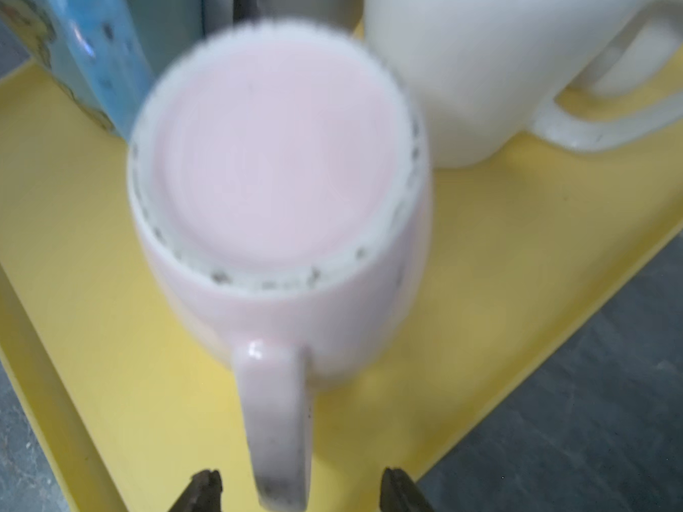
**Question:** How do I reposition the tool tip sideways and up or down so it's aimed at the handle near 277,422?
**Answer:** 4 millimeters left and 33 millimeters up in the tool frame.

